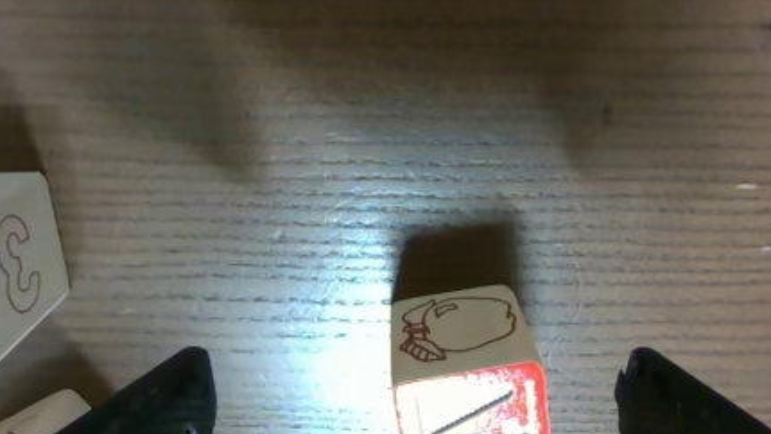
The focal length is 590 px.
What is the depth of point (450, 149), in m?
0.125
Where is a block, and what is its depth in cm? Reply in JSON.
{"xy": [467, 415], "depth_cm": 10.8}
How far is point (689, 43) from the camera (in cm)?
12.0
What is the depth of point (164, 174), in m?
0.123
